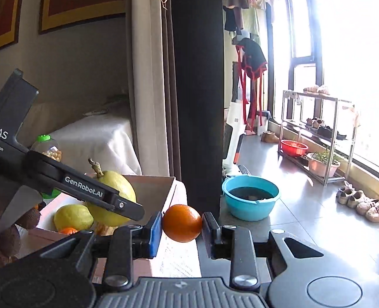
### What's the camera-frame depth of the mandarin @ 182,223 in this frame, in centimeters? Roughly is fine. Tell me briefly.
The camera sees the mandarin @ 182,223 at a depth of 12cm.

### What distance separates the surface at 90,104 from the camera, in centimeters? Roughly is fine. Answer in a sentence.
In this image, the depth of the surface at 90,104 is roughly 106cm.

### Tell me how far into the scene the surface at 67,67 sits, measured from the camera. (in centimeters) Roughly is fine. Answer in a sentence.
From the viewpoint of this photo, the surface at 67,67 is 117cm away.

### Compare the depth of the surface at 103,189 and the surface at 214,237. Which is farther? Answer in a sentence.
Between the surface at 103,189 and the surface at 214,237, the object deeper in the scene is the surface at 103,189.

